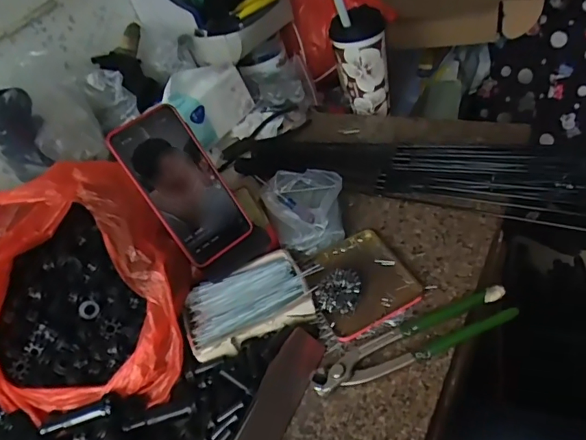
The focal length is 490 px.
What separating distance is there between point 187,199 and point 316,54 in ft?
1.592

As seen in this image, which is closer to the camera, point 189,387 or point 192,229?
point 189,387

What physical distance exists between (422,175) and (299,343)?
0.881ft

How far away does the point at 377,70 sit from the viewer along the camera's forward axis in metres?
0.769

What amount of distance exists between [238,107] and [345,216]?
290 millimetres

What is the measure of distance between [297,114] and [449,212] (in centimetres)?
35.3

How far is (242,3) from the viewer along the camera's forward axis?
0.861 m

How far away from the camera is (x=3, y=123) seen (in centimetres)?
61.7

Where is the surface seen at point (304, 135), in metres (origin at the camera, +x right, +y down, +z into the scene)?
(0.019, -0.135, 0.782)

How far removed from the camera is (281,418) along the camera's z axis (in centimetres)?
44.3

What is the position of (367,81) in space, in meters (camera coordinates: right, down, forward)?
(0.120, -0.223, 0.778)

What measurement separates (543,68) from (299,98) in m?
0.722

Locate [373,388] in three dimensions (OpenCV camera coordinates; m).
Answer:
(0.072, 0.151, 0.441)

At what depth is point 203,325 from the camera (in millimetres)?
508

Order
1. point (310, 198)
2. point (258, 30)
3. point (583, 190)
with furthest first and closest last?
point (258, 30), point (310, 198), point (583, 190)

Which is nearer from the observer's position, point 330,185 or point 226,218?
point 226,218

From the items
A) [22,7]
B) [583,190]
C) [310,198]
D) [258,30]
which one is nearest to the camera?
[583,190]

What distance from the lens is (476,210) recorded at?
0.560 meters

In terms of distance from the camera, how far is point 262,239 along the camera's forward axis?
552mm

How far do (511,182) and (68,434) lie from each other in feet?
1.702

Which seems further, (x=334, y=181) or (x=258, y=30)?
(x=258, y=30)

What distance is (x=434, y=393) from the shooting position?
0.421 metres

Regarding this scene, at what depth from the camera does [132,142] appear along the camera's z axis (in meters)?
0.510
